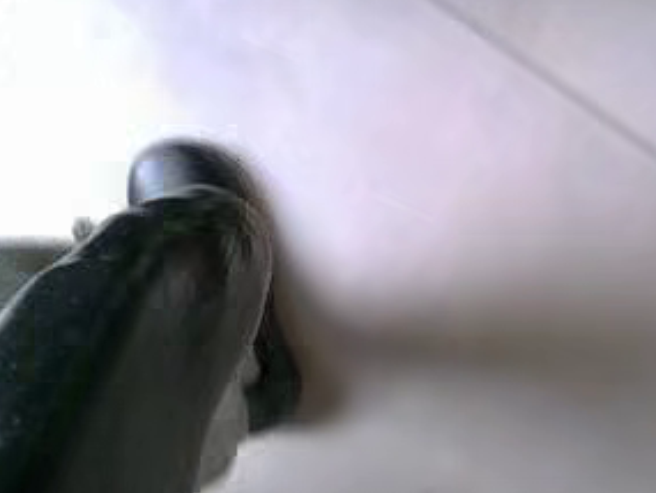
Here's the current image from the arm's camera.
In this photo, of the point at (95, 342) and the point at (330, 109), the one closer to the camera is the point at (95, 342).
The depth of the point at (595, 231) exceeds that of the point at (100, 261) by 57.0 centimeters.
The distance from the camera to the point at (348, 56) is 62.2 centimeters.
